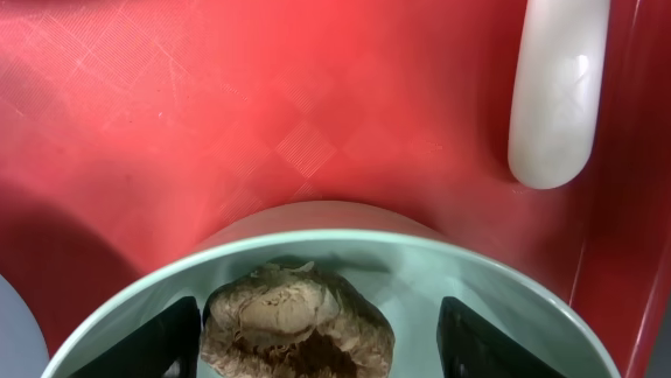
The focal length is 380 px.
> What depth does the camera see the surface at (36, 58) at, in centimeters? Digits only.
9.0
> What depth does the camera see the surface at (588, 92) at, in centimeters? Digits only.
9.1
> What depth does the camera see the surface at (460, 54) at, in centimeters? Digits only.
9.6
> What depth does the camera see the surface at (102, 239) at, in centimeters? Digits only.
10.5
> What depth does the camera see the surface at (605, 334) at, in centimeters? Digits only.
11.2
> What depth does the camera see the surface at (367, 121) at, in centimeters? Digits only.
9.9
